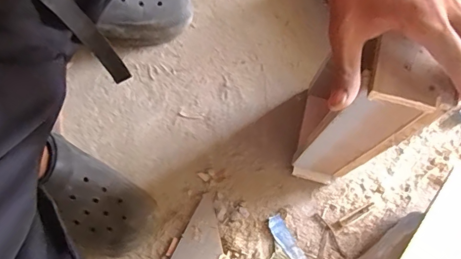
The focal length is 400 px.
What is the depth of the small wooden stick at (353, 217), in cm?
58.1
